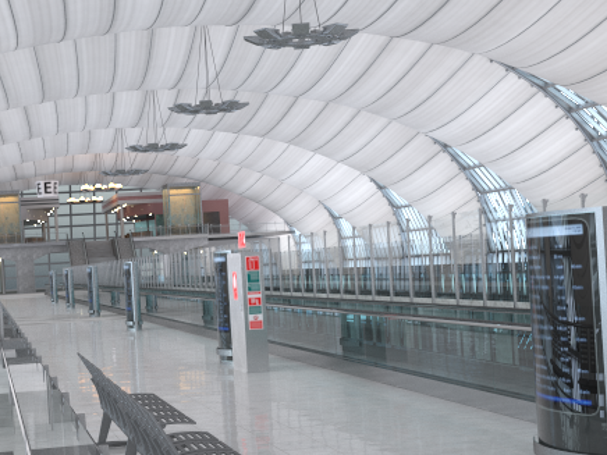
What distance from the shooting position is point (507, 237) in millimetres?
15929

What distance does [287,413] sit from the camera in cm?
1327

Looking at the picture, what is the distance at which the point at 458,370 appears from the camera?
1366 cm

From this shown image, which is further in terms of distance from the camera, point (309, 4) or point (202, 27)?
point (202, 27)

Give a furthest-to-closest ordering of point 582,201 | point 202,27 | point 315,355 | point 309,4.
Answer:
point 202,27, point 309,4, point 315,355, point 582,201

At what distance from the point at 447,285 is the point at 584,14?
3518cm

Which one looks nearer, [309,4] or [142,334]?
[142,334]

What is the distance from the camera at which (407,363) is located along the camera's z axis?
1531 centimetres

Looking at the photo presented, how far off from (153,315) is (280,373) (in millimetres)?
20235

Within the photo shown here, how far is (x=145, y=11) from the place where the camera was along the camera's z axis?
161 ft

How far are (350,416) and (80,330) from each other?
77.4 feet

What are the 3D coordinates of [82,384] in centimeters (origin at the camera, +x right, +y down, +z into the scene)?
(-326, 232, 1805)

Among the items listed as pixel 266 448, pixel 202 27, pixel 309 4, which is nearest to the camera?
pixel 266 448

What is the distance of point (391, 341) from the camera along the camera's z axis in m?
15.8

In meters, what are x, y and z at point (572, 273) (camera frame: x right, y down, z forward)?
(1.79, 0.31, 8.29)

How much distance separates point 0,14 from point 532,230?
3986cm

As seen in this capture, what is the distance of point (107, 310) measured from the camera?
167 ft

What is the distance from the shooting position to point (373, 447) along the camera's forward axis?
10.6 meters

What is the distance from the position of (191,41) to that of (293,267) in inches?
1535

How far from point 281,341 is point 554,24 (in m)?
33.3

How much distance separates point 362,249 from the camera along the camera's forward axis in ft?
71.9

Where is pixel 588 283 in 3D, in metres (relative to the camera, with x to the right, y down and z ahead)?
(1.87, 0.37, 8.19)

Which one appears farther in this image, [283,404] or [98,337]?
[98,337]
